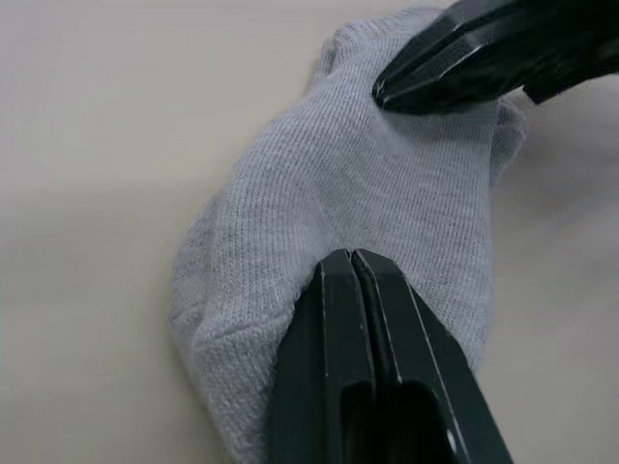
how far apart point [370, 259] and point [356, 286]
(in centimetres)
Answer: 1.3 cm.
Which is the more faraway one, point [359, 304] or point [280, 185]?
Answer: Point [280, 185].
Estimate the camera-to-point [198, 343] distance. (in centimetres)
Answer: 6.8 cm.
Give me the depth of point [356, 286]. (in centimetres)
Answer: 7.1 cm.
